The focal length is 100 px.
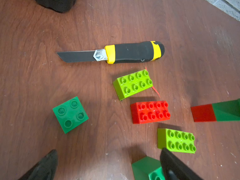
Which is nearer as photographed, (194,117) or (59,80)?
(59,80)

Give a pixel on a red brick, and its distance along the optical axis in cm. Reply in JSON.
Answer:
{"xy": [150, 111], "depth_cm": 17.3}

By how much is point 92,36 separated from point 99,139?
0.533 ft

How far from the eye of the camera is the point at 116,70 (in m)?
0.19

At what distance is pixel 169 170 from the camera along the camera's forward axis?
8.4 cm

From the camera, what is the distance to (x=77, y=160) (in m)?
0.13

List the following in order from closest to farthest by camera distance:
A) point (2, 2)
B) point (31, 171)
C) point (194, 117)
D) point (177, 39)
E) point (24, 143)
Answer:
point (31, 171), point (24, 143), point (2, 2), point (194, 117), point (177, 39)

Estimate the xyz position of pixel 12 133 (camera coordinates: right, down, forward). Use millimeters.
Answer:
(-122, 47, 106)

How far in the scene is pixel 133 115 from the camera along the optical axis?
6.83 inches

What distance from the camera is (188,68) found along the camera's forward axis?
28.4 cm

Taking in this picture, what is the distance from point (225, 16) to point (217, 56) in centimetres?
27.7

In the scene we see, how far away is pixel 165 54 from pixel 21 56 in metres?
0.27

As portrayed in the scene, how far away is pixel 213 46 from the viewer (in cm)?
37.2

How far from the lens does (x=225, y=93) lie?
1.057 feet

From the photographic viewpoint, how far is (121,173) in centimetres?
14.5

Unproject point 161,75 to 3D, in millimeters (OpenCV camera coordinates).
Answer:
(87, -29, 235)

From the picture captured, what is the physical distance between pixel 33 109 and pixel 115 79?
0.407 ft
